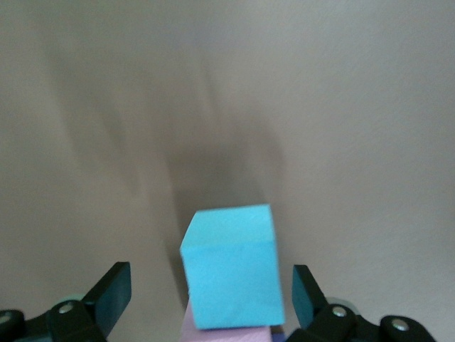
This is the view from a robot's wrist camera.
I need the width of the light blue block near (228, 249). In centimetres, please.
5.6 centimetres
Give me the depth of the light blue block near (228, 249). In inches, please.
6.4 inches
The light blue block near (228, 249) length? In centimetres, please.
8.1 centimetres
